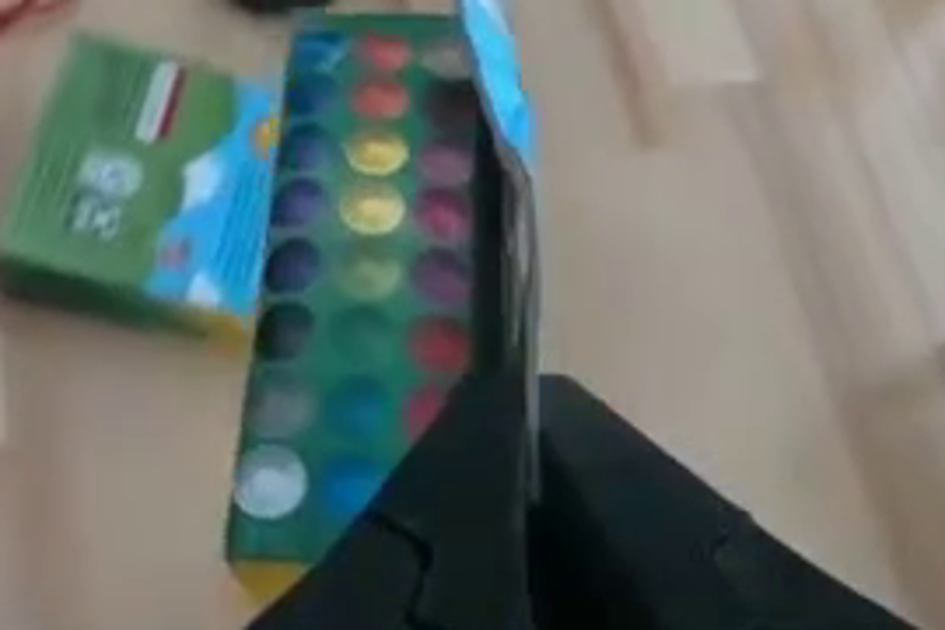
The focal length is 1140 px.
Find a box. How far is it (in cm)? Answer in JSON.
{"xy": [131, 236], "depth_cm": 29.4}
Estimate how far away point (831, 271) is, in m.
0.39
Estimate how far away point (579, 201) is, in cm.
37.5
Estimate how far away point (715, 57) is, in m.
0.42
